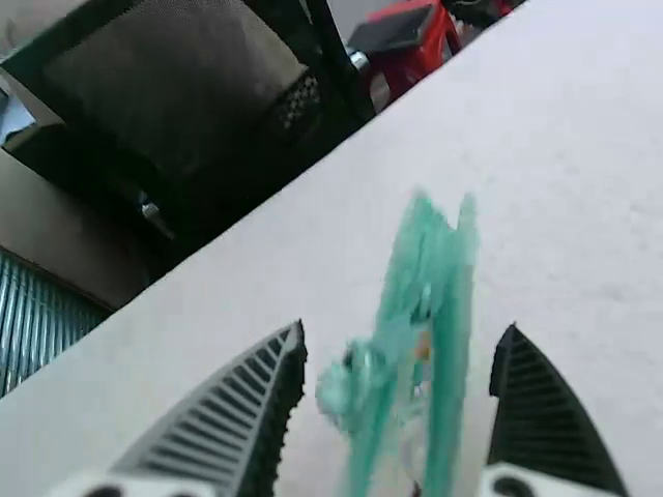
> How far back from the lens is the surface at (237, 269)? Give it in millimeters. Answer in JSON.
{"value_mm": 503}
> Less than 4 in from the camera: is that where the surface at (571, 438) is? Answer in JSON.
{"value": true}
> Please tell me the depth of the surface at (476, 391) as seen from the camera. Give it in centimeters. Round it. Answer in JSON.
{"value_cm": 31}
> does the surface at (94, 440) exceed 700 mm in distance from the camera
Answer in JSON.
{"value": false}
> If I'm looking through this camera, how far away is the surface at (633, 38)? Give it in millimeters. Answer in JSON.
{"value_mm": 416}
